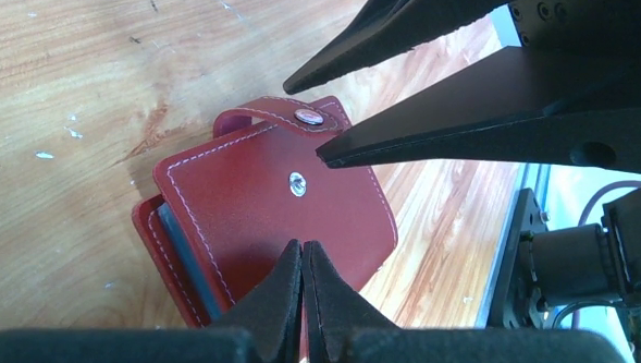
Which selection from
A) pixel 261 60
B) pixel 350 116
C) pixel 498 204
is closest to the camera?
pixel 261 60

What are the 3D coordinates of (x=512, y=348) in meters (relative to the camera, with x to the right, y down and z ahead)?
(0.014, 0.012, 0.034)

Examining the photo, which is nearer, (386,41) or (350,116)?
(386,41)

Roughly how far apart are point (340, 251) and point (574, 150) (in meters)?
0.091

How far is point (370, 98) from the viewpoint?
270 mm

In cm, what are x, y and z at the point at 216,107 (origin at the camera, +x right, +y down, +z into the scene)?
(-3.9, -2.7, 17.3)

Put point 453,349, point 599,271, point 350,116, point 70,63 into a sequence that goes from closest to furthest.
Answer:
1. point 453,349
2. point 70,63
3. point 350,116
4. point 599,271

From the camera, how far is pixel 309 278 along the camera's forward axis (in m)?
0.108

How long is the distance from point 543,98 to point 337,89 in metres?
0.142

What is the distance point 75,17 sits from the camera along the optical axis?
0.137 metres

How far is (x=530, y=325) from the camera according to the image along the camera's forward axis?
14.01 inches

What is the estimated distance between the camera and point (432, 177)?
311 millimetres

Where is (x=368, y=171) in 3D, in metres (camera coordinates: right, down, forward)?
(0.021, -0.004, 0.207)

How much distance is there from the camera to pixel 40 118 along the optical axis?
0.122 metres

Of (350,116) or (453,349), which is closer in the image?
(453,349)

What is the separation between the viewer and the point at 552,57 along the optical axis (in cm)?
12.7

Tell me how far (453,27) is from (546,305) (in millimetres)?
339

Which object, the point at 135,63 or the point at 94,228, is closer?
the point at 94,228

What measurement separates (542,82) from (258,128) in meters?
0.087

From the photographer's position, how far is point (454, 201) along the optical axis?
1.084ft

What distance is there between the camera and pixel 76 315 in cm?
11.6

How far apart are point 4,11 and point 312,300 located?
11.0 cm

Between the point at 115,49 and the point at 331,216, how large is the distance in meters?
0.094
